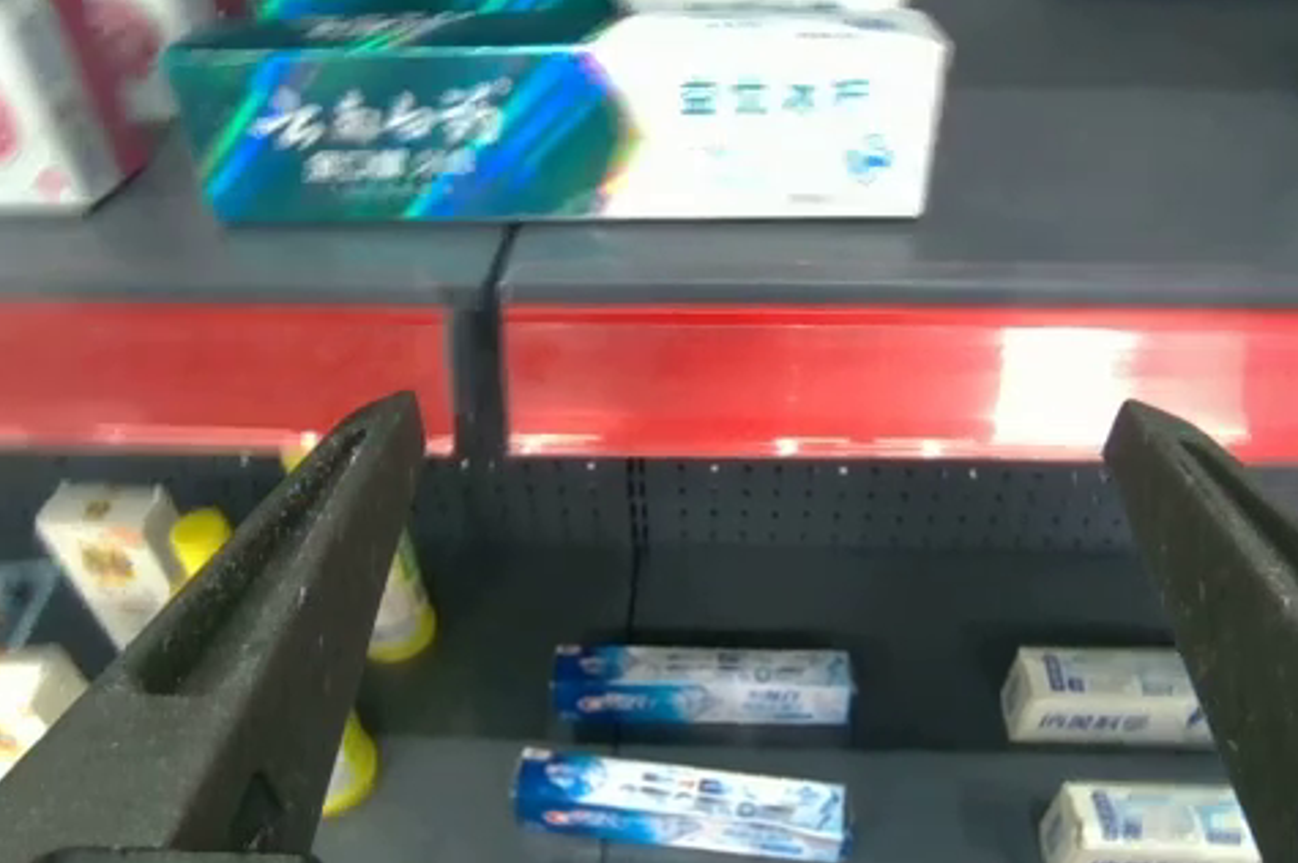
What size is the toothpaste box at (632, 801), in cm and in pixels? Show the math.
Physical size ~ 19.9 cm
Edge pixels: (515, 787), (846, 827)
Apparent size = sqrt((846 - 515)**2 + (827 - 787)**2) = 333 px
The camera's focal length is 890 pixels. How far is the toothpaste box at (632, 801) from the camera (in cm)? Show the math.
Depth = focal length * physical size / apparent size = 890 * 19.9 / 333 = 53.2 cm
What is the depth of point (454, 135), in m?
0.254
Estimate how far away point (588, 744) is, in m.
0.597
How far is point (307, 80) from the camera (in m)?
0.249
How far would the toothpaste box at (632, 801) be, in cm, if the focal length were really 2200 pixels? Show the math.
Depth = focal length * physical size / apparent size = 2200 * 19.9 / 333 = 131.5 cm
